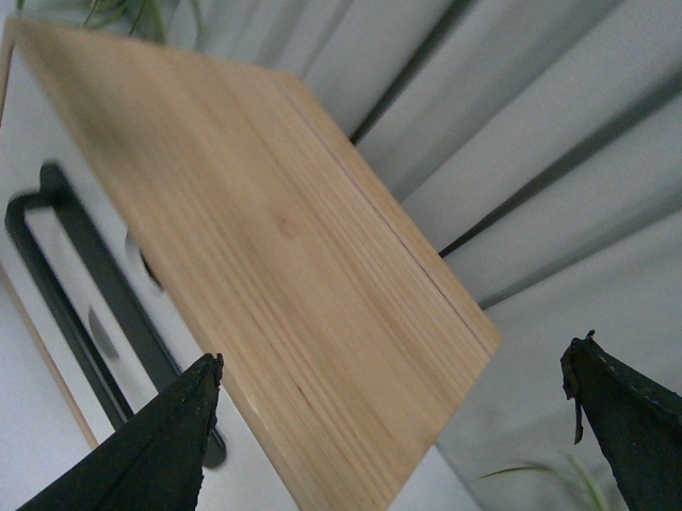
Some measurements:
point (375, 202) distance from lens (centimeters): 39
the handle at (62, 297) z-depth (centimeters): 23
viewer distance to point (41, 45) (centimeters): 25
point (458, 31) or point (240, 200) farther away: point (458, 31)
distance between the handle at (62, 297) and point (240, 200) (centimeters): 11
point (601, 209) z distance from camera (centimeters): 34
d(point (337, 181), point (375, 202)) (centimeters): 4
